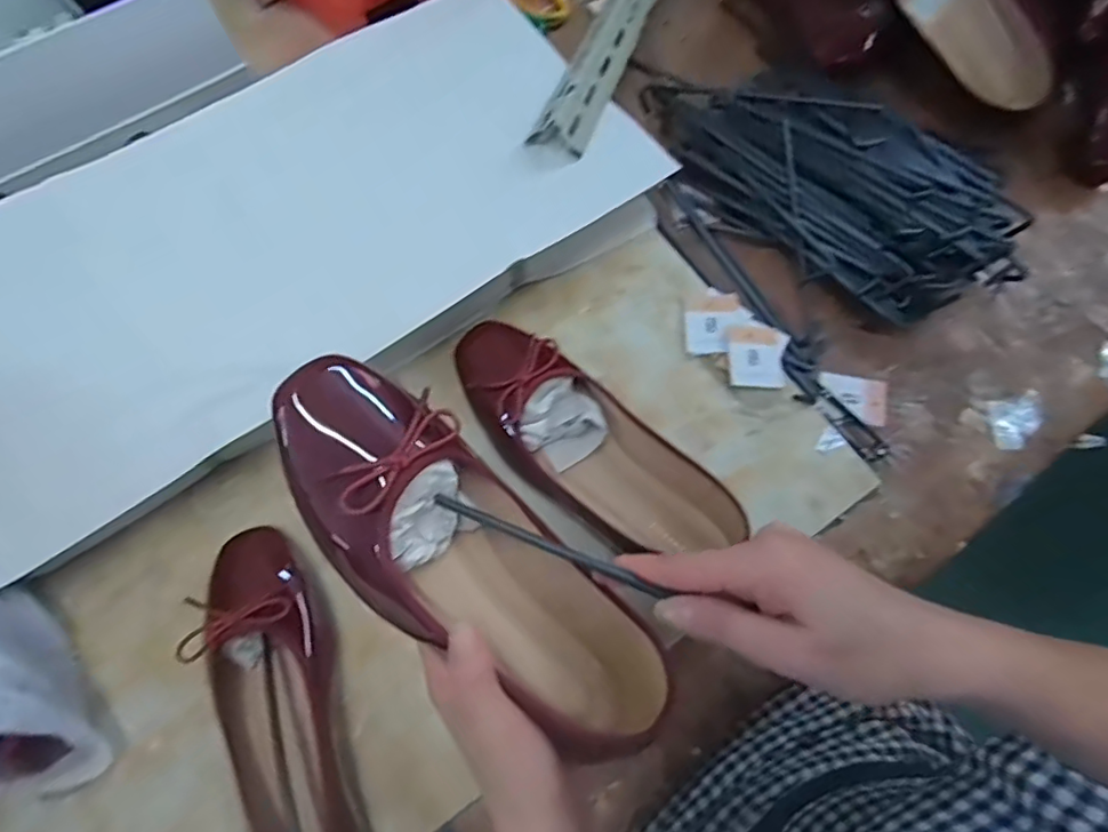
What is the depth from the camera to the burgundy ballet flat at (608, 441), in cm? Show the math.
Opposite edges: (468, 329), (727, 547)
Actual span parallel to the image plane ≈ 24.4 cm
Span in the image = √((727 − 468)² + (547 − 329)²) = 339 px
Focal length ≈ 640 px
Distance from the camera = focal length × actual span ÷ span in the image = 640 × 24.4 ÷ 339 = 46.1 cm
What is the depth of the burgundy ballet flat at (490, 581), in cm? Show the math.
Opposite edges: (289, 375), (637, 752)
Actual span parallel to the image plane ≈ 26.4 cm
Span in the image = √((637 − 289)² + (752 − 375)²) = 513 px
Distance from the camera = focal length × actual span ÷ span in the image = 640 × 26.4 ÷ 513 = 32.9 cm
